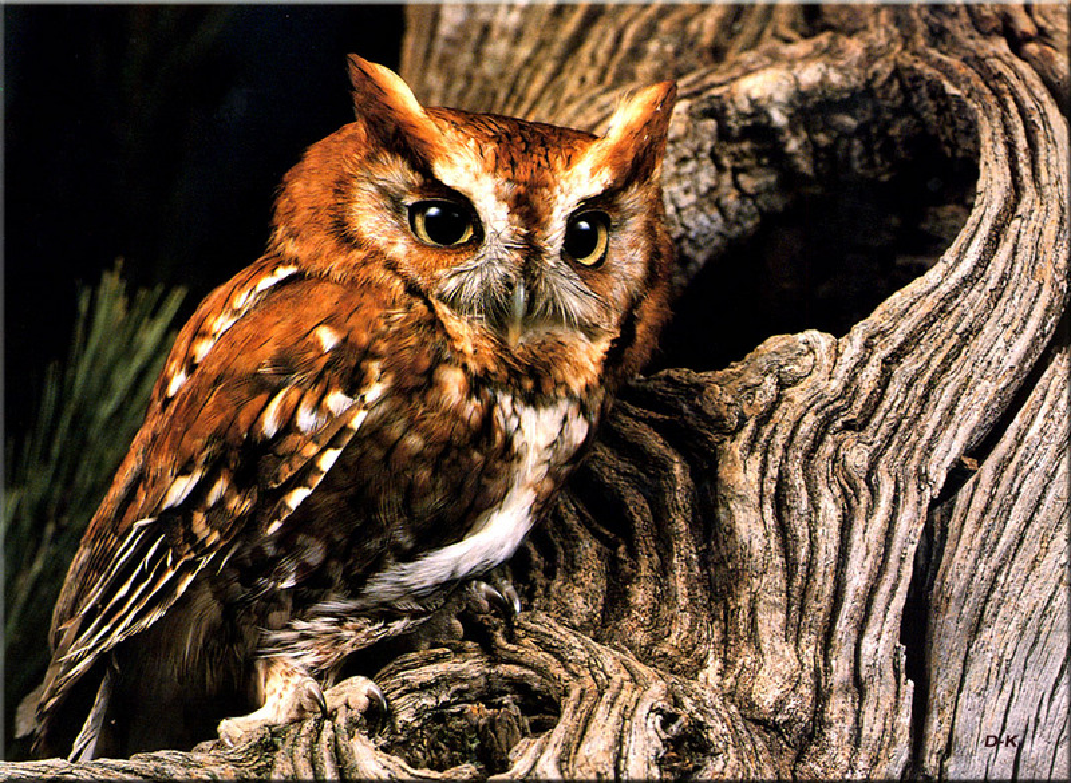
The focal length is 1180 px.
Question: Distance of pixel <383, 495> from the lens? Measure in cm. Answer in JSON.
Answer: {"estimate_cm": 28.5}

Question: i need the depth for the owl at pixel <362, 415>
Measure in cm. Answer in JSON.
Answer: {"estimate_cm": 27.7}

Question: Between pixel <817, 276> and pixel <305, 178>, what's closest to the camera? Answer in JSON.
Answer: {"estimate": "pixel <305, 178>"}

Question: Estimate how far from the lens pixel <204, 58> is. Measure in cm. Answer in JSON.
Answer: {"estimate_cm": 30.7}

Question: Distance of the owl at pixel <362, 415> relative to pixel <204, 58>? Measure in cm. Answer in JSON.
Answer: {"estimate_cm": 10.7}

